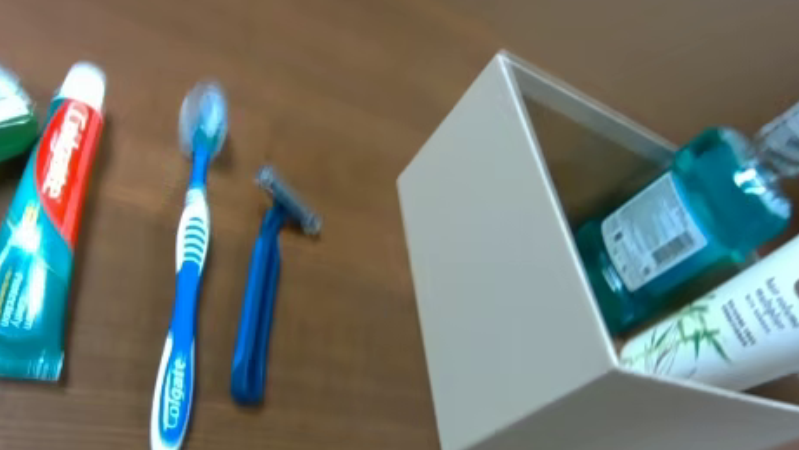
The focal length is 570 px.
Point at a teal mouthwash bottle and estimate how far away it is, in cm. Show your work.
Position in the image: (683, 233)
Edge pixels: (675, 157), (749, 253)
Span in pixels = √((749 − 675)² + (253 − 157)²) = 121 px
True span ≈ 7.3 cm
Distance from the camera = focal length × true span / span in pixels = 570 × 7.3 / 121 = 34.4 cm
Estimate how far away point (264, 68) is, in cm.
35.4
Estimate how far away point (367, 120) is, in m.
0.383
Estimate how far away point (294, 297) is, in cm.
26.9
